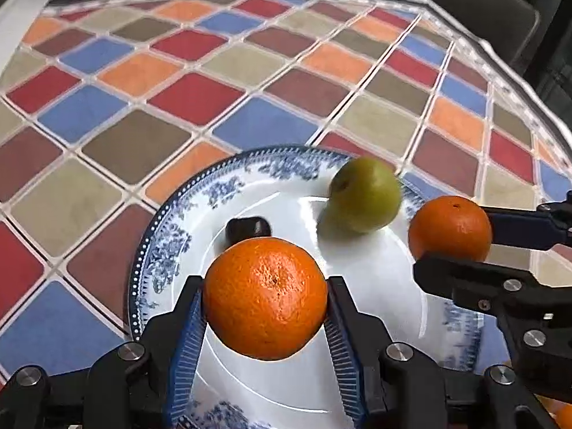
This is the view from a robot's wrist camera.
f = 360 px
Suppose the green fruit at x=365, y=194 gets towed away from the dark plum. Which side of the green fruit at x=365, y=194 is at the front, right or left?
Right.
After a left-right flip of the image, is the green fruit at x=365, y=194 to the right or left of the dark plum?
Left.
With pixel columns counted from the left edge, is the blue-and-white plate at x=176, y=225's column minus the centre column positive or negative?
Negative.
